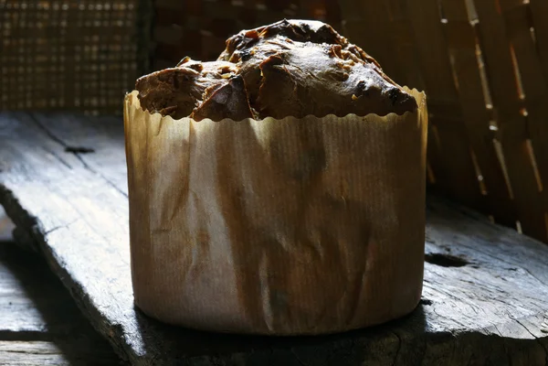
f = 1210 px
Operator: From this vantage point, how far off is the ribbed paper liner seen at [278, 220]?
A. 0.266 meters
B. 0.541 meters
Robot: B
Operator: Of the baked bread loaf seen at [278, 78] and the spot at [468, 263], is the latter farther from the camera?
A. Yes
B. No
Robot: A
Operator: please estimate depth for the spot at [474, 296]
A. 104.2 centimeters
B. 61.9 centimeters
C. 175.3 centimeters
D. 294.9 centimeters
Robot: B
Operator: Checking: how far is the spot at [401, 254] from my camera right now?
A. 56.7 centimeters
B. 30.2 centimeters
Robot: A
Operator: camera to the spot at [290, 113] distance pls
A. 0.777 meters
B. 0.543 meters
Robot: B
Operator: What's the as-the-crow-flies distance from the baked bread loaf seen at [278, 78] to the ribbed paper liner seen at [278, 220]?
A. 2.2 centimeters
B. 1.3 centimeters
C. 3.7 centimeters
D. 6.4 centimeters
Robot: D
